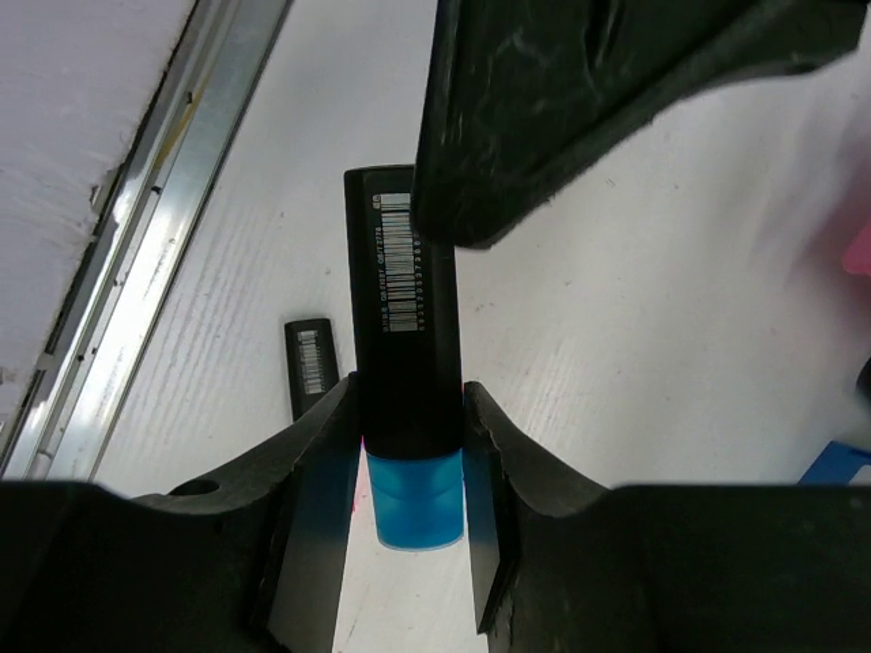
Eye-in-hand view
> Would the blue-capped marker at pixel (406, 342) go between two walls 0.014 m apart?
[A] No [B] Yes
[A]
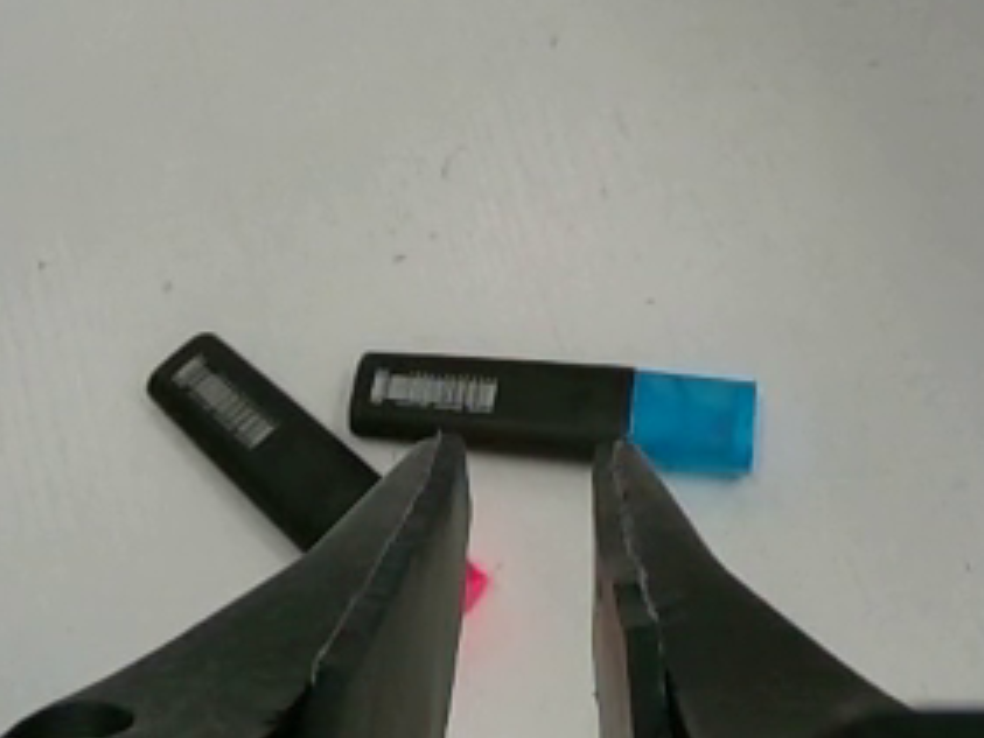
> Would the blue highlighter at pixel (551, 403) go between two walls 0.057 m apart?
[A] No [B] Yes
[B]
